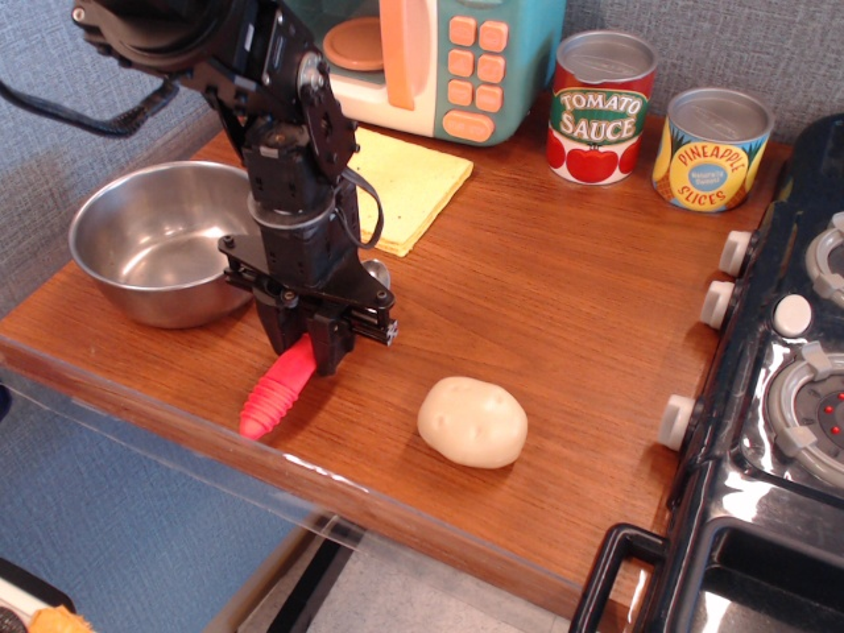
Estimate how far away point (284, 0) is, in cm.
28.7
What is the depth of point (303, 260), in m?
0.377
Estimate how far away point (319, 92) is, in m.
0.321
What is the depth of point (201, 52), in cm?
24.3
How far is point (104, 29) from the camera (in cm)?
25.0
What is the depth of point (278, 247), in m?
0.380
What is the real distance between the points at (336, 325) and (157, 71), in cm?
15.2
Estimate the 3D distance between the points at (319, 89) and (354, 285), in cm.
10.4
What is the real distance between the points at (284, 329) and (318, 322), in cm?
3.6
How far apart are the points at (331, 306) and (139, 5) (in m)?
0.198
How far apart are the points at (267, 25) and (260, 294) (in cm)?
15.8
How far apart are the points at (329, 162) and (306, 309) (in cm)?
9.5
